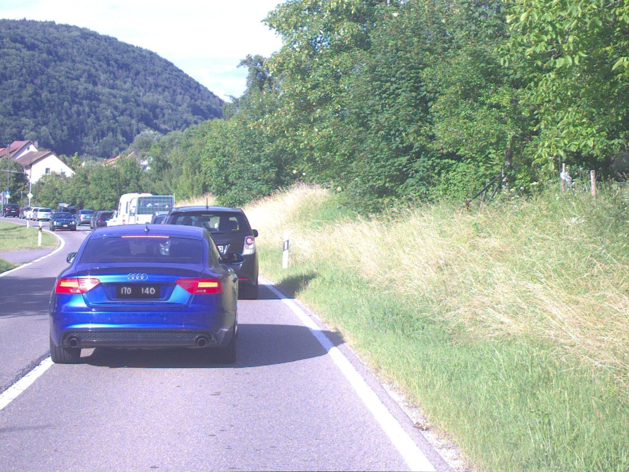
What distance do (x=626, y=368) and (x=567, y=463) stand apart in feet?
7.62

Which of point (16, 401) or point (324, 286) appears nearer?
point (16, 401)

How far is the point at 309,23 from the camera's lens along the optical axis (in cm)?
4813

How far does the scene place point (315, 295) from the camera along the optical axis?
23.4 metres

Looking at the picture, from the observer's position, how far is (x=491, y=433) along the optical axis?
865 centimetres

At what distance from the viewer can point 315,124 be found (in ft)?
166

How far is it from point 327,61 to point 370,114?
238 inches

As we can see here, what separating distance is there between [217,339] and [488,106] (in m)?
17.3

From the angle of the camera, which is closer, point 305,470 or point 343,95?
point 305,470

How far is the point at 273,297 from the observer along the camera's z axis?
24028mm

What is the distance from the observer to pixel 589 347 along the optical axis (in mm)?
11357

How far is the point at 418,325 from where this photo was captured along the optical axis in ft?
54.4

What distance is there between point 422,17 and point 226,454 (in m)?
34.7

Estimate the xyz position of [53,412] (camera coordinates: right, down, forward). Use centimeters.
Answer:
(-197, 132, 1018)

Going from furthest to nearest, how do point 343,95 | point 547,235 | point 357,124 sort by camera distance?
1. point 343,95
2. point 357,124
3. point 547,235

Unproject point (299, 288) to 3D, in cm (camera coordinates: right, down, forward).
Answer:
(-30, 103, 2644)

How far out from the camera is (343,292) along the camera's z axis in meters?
22.2

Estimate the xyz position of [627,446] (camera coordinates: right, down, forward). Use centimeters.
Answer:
(183, 123, 791)

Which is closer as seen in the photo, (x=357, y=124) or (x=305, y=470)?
(x=305, y=470)

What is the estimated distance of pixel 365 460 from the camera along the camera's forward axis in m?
8.51

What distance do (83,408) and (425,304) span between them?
10223mm

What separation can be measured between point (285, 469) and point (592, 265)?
35.8 ft

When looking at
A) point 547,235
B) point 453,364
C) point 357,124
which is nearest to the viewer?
point 453,364
